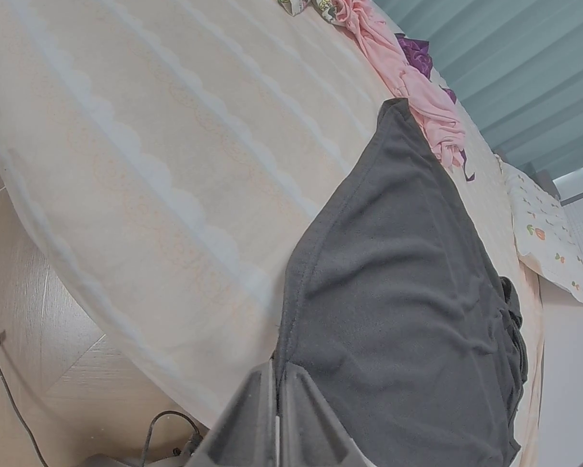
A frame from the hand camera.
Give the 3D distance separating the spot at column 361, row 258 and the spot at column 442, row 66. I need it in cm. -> Roughly 163.0 centimeters in a straight line.
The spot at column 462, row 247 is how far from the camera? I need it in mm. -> Depth: 331 millimeters.
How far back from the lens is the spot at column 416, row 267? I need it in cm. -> Maybe 23.2 centimeters.
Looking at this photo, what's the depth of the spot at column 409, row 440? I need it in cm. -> Close to 16.1 centimeters.
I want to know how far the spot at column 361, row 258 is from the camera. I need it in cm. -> Looks like 18.7 centimeters.
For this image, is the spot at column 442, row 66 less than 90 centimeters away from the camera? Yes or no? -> no
